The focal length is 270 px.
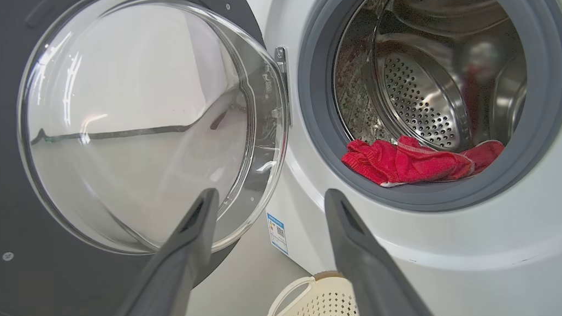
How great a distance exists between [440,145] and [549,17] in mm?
490

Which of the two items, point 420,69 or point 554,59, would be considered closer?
point 554,59

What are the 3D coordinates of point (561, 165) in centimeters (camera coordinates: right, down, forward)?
(26.5, 0.7, 25.8)

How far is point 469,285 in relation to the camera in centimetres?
35.2

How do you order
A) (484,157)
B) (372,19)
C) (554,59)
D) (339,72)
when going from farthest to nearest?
(372,19) → (339,72) → (484,157) → (554,59)

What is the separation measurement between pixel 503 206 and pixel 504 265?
70 millimetres

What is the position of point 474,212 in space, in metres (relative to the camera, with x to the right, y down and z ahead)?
(0.234, 0.065, 0.334)

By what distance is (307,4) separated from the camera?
388 mm

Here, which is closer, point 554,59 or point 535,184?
point 554,59

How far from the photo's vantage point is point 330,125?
1.627ft

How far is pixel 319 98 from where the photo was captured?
478 mm

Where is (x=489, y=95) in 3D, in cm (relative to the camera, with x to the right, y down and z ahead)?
(44.2, -13.3, 58.1)

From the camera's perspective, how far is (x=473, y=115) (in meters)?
0.619

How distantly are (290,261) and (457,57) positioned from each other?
0.629 meters

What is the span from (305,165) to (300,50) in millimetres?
213

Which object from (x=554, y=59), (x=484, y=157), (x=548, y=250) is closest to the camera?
(x=554, y=59)

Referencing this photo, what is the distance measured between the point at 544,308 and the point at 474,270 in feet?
0.233

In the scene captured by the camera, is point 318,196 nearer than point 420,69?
Yes

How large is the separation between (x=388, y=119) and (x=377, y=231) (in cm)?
37.0

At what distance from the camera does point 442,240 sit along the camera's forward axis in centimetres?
37.8

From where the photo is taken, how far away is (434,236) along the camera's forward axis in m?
0.384

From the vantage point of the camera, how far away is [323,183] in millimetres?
510

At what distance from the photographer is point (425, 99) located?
68.0cm
